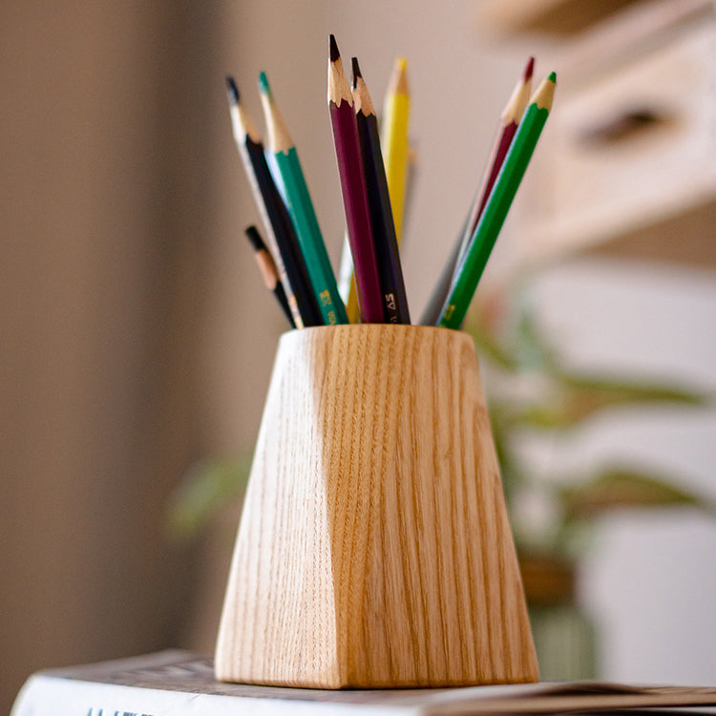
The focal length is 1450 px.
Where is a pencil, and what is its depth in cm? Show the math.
Location: (354, 187)
Edge pixels: (331, 35), (374, 322)
Apparent size = √((374 - 331)² + (322 - 35)²) = 290 px
True size ≈ 8.1 cm
Distance from the camera = focal length · true size / apparent size = 1450 · 8.1 / 290 = 40.5 cm
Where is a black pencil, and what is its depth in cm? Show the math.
Location: (379, 206)
Edge pixels: (354, 57), (398, 323)
Apparent size = √((398 - 354)² + (323 - 57)²) = 270 px
True size ≈ 7.7 cm
Distance from the camera = focal length · true size / apparent size = 1450 · 7.7 / 270 = 41.4 cm
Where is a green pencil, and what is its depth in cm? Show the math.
Location: (497, 204)
Edge pixels: (448, 326), (553, 73)
Apparent size = √((553 - 448)² + (326 - 73)²) = 274 px
True size ≈ 8.0 cm
Distance from the camera = focal length · true size / apparent size = 1450 · 8.0 / 274 = 42.3 cm
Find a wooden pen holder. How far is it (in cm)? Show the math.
Location: (373, 522)
Edge pixels: (373, 325), (373, 685)
Apparent size = 685 - 325 = 360 px
True size ≈ 10.0 cm
Distance from the camera = focal length · true size / apparent size = 1450 · 10.0 / 360 = 40.3 cm
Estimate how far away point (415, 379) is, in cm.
40.5
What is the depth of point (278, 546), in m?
0.405
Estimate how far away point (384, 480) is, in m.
0.395
